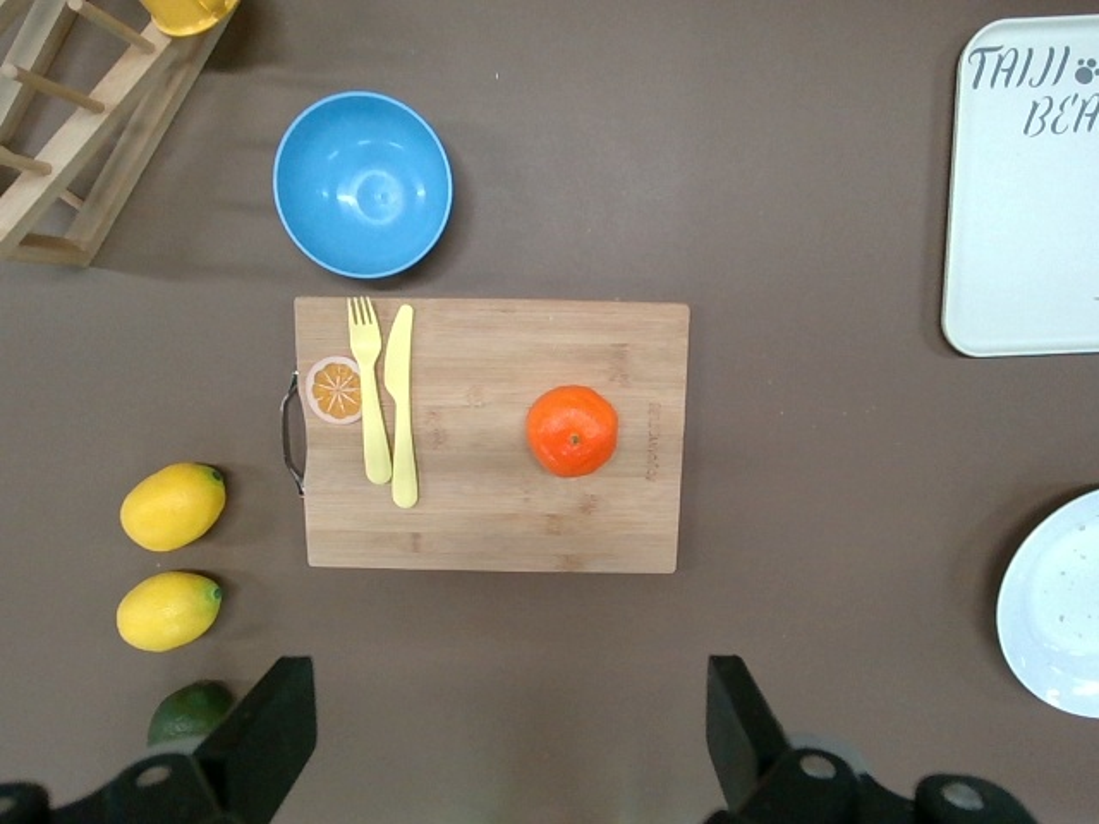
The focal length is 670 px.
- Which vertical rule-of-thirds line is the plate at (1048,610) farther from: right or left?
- Left.
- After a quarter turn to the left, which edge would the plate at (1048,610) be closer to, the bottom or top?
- Top.
